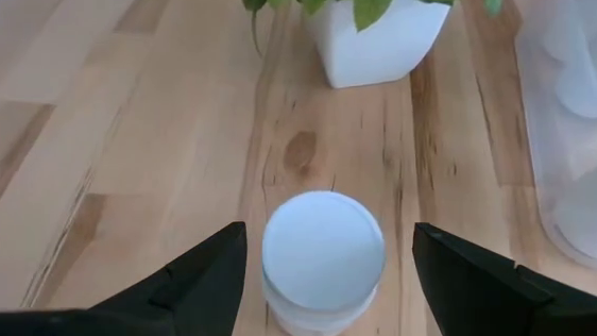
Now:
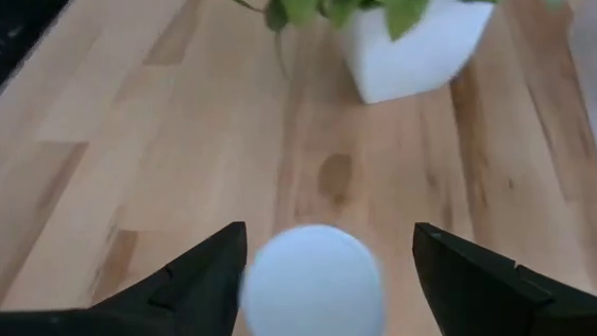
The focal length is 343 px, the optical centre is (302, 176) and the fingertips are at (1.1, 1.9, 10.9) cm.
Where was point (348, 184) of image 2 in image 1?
[313, 159]
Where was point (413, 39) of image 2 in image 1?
[377, 32]
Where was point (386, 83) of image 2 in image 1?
[352, 70]
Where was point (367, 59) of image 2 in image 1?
[335, 46]
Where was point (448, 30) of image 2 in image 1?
[409, 26]
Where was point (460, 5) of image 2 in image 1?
[420, 5]
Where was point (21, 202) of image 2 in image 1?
out of view
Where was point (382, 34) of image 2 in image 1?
[351, 24]
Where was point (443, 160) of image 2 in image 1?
[399, 143]
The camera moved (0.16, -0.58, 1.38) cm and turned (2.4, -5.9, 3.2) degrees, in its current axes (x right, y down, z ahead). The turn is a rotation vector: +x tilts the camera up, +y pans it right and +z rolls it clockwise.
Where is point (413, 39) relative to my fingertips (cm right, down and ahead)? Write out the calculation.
In image 1: (377, 32)
Lens distortion: small
Without the rotation = (377, 32) rotated by (-2.4, 5.9, -3.2) degrees = (405, 40)
Shift in x = 405 - 413 = -8 px, too small to triangulate
Estimated depth ~ 16.6 cm
Right of the camera = (x - centre x) * depth / focal length = (413 - 302) * 16.6 / 343 = 5.4 cm
Down from the camera = (y - centre y) * depth / focal length = (39 - 176) * 16.6 / 343 = -6.6 cm
From the fingertips = (right, down, depth) - fingertips = (5.4, -6.6, 16.6) - (1.1, 1.9, 10.9) = (4.3, -8.5, 5.7) cm
Would closing now pinch that exact spot? no
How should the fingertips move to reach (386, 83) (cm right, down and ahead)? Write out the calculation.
In image 1: (352, 70)
Lens distortion: small
Without the rotation = (352, 70) rotated by (-2.4, 5.9, -3.2) degrees = (382, 80)
Shift in x = 382 - 386 = -4 px, too small to triangulate
Estimated depth ~ 19.0 cm
Right of the camera = (x - centre x) * depth / focal length = (386 - 302) * 19.0 / 343 = 4.7 cm
Down from the camera = (y - centre y) * depth / focal length = (83 - 176) * 19.0 / 343 = -5.2 cm
From the fingertips = (right, down, depth) - fingertips = (4.7, -5.2, 19.0) - (1.1, 1.9, 10.9) = (3.6, -7.1, 8.1) cm
Would closing now pinch that exact spot? no
